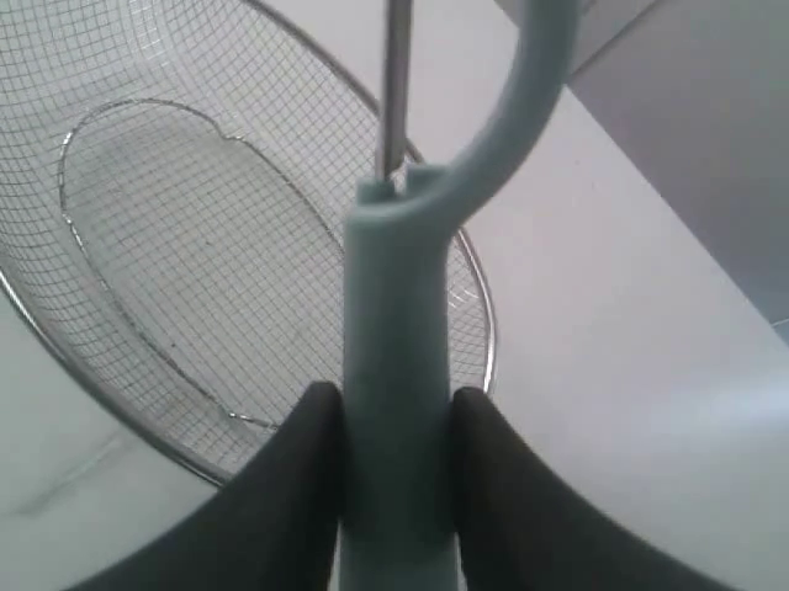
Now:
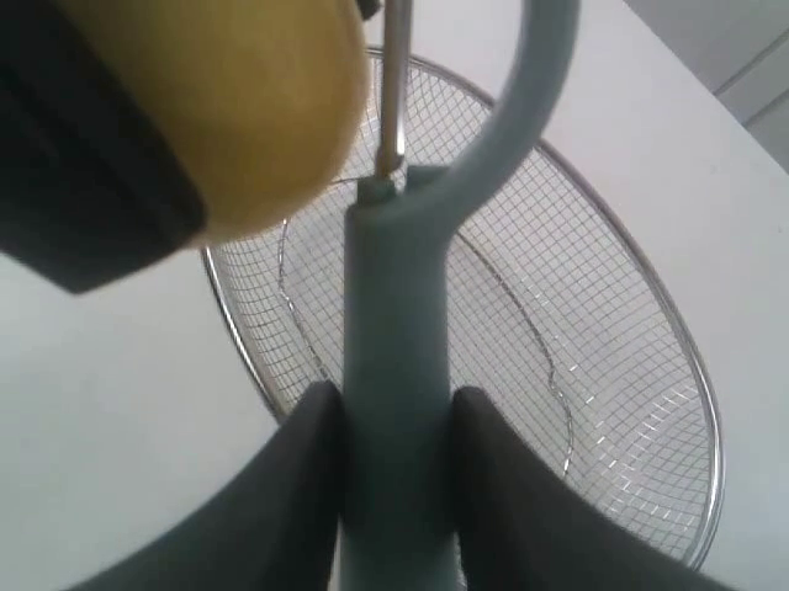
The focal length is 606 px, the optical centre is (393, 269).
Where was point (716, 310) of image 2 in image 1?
[515, 231]
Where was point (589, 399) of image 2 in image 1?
hidden
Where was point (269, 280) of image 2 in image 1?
[46, 202]
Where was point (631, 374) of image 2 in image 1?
hidden
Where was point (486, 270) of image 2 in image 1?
[293, 193]
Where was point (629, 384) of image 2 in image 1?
hidden
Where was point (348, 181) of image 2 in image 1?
[140, 101]
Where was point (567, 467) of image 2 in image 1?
hidden
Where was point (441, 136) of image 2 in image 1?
[240, 56]
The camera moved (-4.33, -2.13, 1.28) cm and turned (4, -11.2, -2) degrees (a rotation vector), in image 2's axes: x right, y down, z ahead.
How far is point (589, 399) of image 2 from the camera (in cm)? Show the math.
Match in image 1: hidden, so can't triangulate
Depth by eye ≈ 35.1 cm
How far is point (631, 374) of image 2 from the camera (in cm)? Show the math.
Match in image 1: hidden, so can't triangulate
Depth by eye ≈ 33.9 cm
